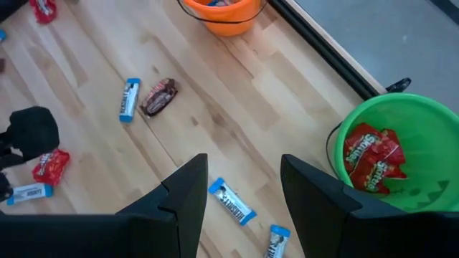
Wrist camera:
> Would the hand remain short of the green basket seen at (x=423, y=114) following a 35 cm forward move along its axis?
nope
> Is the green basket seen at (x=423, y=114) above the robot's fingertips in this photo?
yep
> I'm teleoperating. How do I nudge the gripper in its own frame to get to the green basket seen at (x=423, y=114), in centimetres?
25.4 to the right, 3.8 down and 20.4 forward
